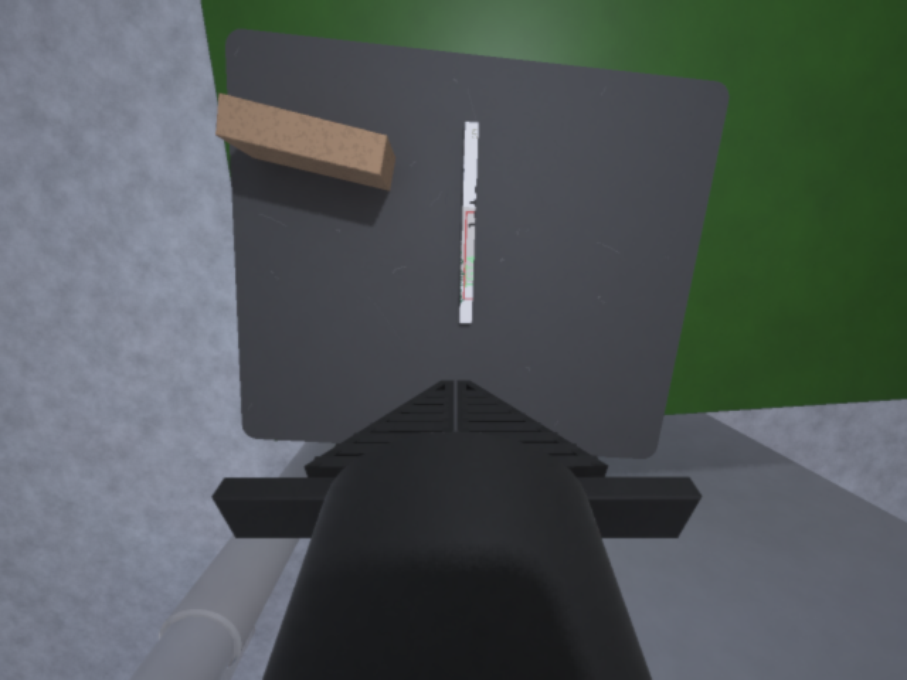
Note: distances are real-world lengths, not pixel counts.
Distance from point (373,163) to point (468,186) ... 0.09 m
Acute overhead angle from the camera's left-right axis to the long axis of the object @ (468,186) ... 89 degrees
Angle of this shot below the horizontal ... 78 degrees
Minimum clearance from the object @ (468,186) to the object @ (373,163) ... 0.06 m
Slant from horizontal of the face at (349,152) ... 0 degrees
